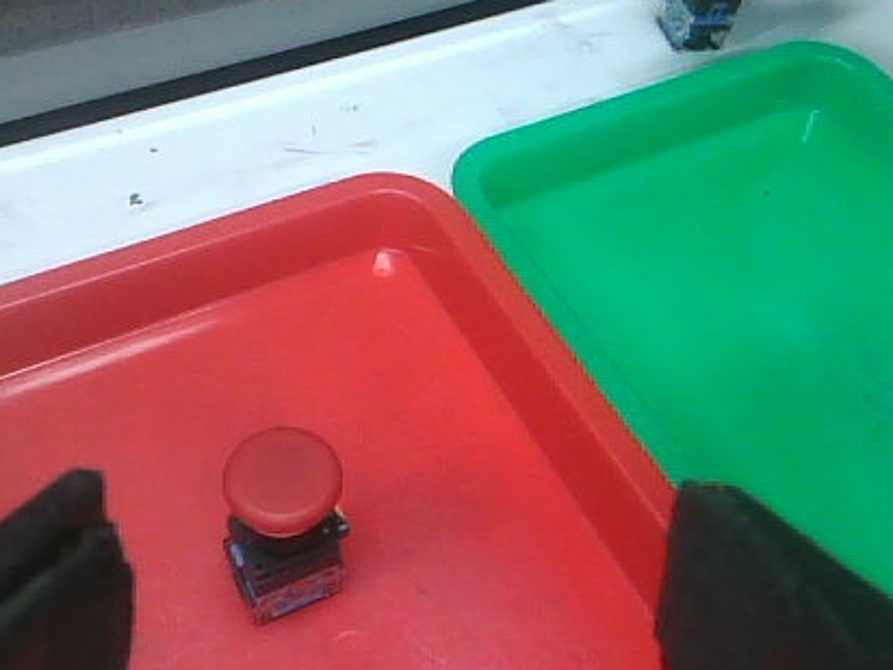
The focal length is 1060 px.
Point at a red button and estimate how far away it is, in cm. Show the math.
Location: (285, 475)
Endpoints: (224, 482), (341, 482)
Apparent size = 341 - 224 = 117 px
Actual size ≈ 3.7 cm
Distance from the camera = focal length * actual size / apparent size = 1060 * 3.7 / 117 = 33.5 cm
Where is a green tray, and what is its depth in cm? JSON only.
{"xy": [820, 302], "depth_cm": 50.6}
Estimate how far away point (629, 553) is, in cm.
40.3
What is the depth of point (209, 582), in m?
0.394
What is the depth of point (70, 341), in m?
0.451
